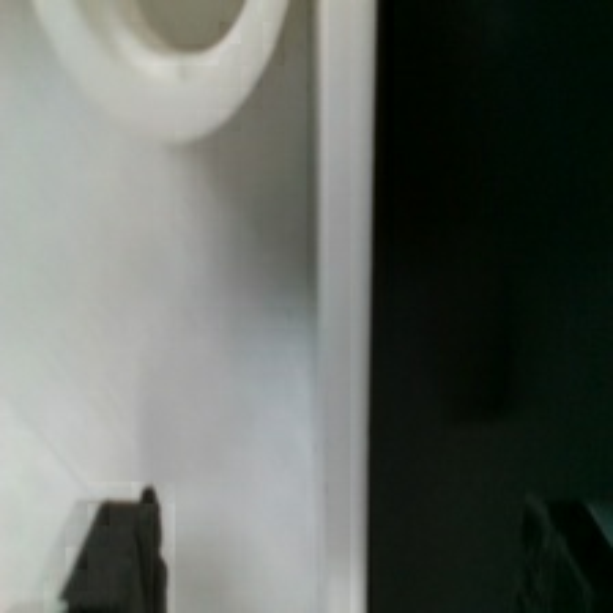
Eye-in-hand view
what depth is the spot at [535, 324] at 10 cm
farther from camera: the spot at [532, 50] or the spot at [474, 554]? The spot at [474, 554]
Could you estimate how far the spot at [88, 313] is from the camera? 9 cm
Now find how far the spot at [474, 455] is from the spot at [28, 275]. 10 cm
Give the depth of the spot at [28, 275] relative to the camera. 9 cm
Range to the spot at [474, 455]? 10 cm
